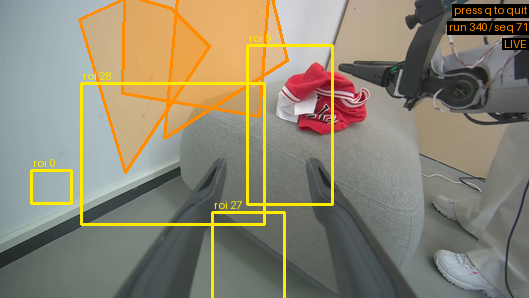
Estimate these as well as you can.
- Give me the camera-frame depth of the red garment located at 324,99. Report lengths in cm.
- It's 43.2 cm away.
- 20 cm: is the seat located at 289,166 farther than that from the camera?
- yes
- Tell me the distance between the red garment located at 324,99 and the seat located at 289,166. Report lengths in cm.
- Estimated: 17.3 cm.
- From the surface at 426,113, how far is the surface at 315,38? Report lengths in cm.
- Roughly 87.1 cm in a straight line.
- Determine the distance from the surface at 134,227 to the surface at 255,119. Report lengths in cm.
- I'd say 42.8 cm.
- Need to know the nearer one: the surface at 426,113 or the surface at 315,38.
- The surface at 315,38, I think.
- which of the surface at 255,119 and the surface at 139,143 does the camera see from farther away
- The surface at 139,143 is the farther one.
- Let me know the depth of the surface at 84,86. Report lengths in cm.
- 37.3 cm, roughly.
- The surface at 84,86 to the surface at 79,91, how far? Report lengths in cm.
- It's about 1.4 cm.
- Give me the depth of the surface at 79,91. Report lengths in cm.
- It's about 37.0 cm away.
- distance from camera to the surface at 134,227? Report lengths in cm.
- 51.7 cm.
